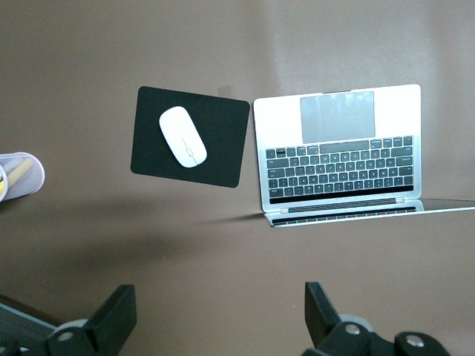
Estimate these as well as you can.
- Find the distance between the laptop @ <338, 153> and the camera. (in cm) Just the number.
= 52.9
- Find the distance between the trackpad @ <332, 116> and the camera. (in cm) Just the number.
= 52.1
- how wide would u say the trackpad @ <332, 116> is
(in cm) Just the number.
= 8.3
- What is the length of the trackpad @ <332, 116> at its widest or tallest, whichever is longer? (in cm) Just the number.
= 13.3
